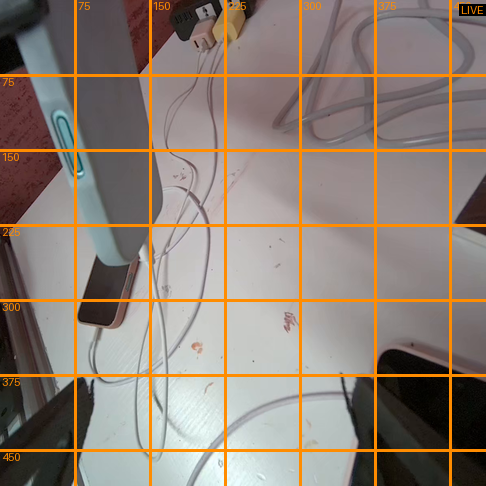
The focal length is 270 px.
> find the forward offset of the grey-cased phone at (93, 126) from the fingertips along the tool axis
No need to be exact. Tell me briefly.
4 cm.
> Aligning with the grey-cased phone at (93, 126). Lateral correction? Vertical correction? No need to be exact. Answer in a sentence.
That's 4 cm to the left and 8 cm up.
